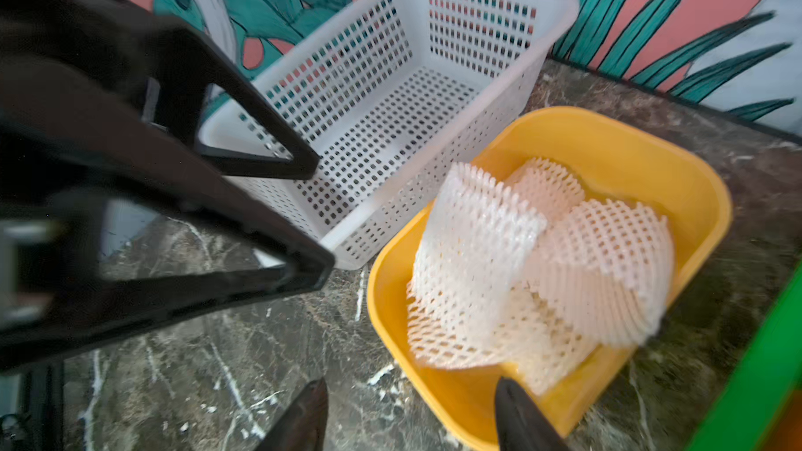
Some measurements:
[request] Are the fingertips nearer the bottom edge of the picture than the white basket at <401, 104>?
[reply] Yes.
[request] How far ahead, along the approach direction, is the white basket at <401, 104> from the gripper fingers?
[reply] Counting only the direction the gripper points, the white basket at <401, 104> is ahead of the jaw tips by 38.3 cm.
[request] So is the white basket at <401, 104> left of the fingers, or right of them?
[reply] Compared with the jaws, the white basket at <401, 104> is off to the left.
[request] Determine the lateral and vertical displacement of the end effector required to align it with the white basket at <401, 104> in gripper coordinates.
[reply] To center the white basket at <401, 104> on the tool axis, the gripper moves 1.5 cm left and 4.3 cm up.
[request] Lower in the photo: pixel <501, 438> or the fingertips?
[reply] Pixel <501, 438> is lower in the photo.
